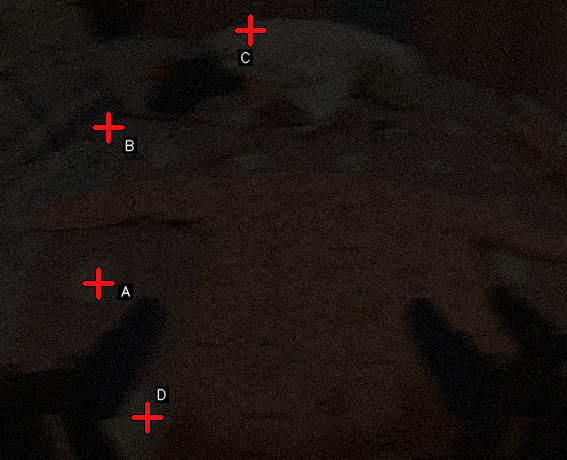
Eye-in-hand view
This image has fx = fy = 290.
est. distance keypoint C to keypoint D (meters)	0.837
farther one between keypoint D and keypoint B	keypoint B
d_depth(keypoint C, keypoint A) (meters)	0.367
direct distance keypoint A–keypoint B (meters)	0.576
